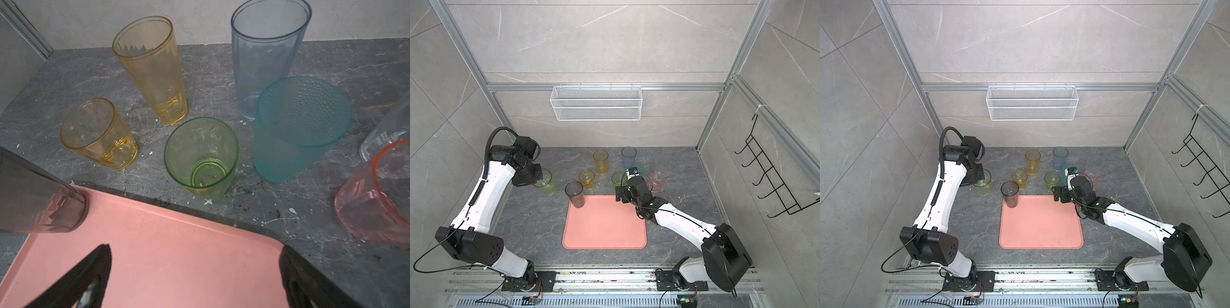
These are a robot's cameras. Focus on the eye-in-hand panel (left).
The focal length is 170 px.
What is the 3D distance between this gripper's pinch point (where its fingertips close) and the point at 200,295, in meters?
0.152

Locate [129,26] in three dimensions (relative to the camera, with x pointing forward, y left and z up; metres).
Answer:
(0.238, 0.108, 0.170)

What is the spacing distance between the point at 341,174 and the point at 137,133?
0.338 metres

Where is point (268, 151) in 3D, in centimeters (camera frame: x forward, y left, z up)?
(18.6, -6.6, 0.2)

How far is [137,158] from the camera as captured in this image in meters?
0.303

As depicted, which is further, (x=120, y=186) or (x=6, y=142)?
(x=6, y=142)

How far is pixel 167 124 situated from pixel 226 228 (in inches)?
8.02

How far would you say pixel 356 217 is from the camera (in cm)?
18.7

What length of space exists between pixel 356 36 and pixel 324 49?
0.236 feet

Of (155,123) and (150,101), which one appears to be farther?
(155,123)

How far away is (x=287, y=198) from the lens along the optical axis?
242 millimetres

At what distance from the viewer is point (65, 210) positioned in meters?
0.228

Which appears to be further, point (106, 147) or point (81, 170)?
point (81, 170)

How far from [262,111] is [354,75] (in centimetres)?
25.4

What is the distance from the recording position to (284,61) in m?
0.205

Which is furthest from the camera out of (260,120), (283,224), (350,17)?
(350,17)

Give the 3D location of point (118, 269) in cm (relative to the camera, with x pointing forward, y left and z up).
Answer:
(22.6, 11.8, -14.6)

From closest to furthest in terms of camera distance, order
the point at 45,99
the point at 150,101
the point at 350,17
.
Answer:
the point at 150,101, the point at 350,17, the point at 45,99

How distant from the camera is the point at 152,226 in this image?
0.245 meters

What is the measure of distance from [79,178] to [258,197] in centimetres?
31.0

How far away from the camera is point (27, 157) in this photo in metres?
0.345

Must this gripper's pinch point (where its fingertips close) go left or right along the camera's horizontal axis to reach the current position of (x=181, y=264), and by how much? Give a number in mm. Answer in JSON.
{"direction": "left", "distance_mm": 24}

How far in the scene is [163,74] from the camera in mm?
236

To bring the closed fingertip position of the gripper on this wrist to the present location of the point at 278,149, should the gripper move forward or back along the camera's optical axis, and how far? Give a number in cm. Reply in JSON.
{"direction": "forward", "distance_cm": 7.3}

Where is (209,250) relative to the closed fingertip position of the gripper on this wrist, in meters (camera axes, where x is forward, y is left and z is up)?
(0.128, -0.013, -0.066)

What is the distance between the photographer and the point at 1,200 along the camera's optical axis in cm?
15.4

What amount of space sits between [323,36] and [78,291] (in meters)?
0.517
